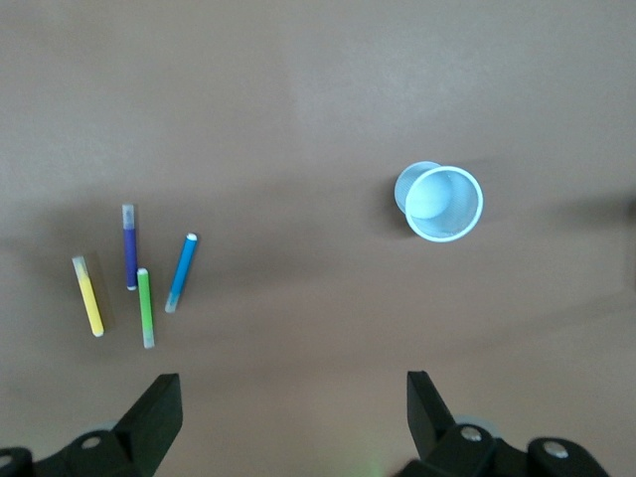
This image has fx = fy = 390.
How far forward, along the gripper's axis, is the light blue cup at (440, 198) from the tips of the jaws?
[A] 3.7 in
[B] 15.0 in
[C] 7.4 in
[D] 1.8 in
[B]
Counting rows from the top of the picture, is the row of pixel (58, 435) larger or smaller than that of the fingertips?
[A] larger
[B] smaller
[A]
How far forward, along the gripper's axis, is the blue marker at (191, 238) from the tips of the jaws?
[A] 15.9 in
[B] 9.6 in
[A]
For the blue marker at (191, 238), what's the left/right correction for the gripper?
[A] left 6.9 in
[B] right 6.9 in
[A]
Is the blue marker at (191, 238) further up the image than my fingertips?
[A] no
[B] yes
[B]
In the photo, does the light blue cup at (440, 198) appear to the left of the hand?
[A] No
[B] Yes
[A]
